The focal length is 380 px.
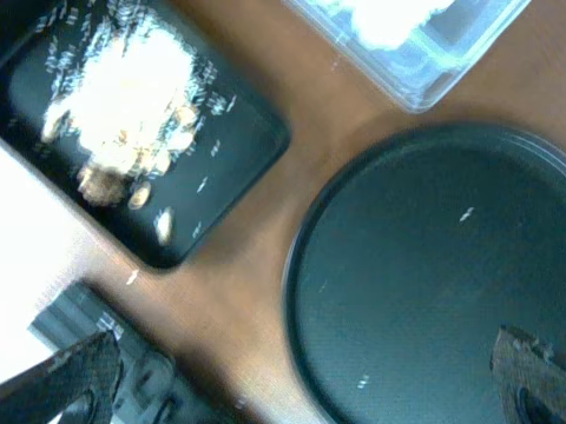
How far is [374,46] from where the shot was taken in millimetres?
379

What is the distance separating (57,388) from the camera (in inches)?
2.93

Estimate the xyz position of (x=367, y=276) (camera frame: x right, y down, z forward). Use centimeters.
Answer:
(8.7, 6.6, 38.6)

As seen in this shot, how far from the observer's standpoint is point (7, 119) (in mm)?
379

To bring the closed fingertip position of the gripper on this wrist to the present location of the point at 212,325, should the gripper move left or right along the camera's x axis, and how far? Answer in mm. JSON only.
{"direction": "left", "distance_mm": 75}

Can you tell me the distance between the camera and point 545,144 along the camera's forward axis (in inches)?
14.74

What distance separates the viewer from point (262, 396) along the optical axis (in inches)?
15.22

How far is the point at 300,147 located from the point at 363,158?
0.07 m

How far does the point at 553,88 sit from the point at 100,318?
1.691 ft

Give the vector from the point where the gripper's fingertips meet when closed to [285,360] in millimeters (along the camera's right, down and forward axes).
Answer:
(-2, 117, 291)

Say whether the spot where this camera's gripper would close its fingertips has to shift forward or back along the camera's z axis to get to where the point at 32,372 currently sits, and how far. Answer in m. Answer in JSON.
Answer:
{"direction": "back", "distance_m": 0.022}

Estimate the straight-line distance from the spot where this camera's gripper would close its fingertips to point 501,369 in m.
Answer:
0.05

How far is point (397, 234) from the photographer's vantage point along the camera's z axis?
0.39 meters

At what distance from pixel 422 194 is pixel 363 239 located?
3.03 inches

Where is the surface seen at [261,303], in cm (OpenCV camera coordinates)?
(-2.1, 9.2, 38.6)

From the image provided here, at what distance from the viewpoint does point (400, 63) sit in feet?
1.25

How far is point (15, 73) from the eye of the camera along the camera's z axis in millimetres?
379

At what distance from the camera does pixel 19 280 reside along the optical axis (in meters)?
0.38

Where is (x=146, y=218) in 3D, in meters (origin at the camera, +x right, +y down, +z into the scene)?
(-0.131, 0.006, 0.381)

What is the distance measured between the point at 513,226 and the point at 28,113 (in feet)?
1.64

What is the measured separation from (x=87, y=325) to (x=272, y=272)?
174 mm

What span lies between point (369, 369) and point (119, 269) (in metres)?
0.27
